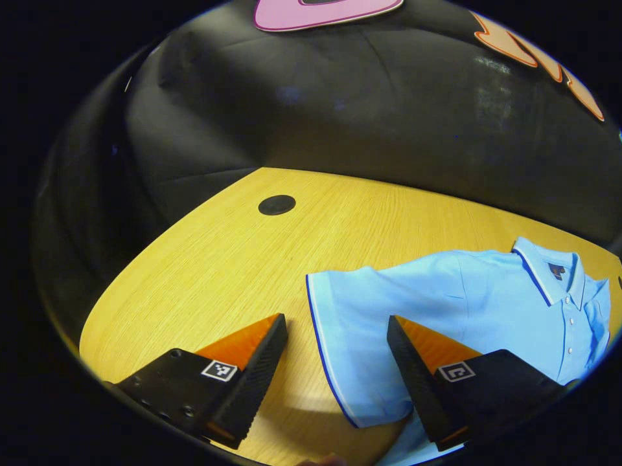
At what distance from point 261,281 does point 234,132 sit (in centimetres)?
31.8

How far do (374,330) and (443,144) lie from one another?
0.265 metres

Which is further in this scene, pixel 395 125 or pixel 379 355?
pixel 395 125

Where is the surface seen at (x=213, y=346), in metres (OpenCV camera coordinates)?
(-0.058, 0.072, 0.092)

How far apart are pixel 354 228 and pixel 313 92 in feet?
0.740

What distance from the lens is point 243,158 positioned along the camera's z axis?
1.179 feet

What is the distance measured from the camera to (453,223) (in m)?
0.201

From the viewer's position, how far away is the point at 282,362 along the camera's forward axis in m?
0.114

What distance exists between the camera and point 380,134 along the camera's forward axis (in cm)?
24.1

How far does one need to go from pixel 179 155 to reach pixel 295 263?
408 mm

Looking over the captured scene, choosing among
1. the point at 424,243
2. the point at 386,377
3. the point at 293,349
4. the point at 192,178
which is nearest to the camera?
the point at 386,377

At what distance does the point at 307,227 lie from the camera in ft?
0.705

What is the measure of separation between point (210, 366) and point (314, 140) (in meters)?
0.321

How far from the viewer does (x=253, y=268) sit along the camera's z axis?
17.3cm

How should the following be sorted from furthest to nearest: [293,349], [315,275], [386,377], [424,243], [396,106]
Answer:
[396,106], [424,243], [315,275], [293,349], [386,377]

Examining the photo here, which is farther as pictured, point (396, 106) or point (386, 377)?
point (396, 106)

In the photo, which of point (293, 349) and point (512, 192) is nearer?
point (293, 349)

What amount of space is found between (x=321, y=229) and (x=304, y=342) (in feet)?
0.411

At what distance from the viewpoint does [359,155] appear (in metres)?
0.277

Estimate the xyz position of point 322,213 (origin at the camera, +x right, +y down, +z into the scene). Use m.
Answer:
(0.013, -0.026, 0.235)

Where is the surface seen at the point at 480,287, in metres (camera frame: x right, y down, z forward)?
(0.141, 0.053, 0.126)

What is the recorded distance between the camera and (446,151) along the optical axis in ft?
0.705

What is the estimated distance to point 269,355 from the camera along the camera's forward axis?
0.324ft
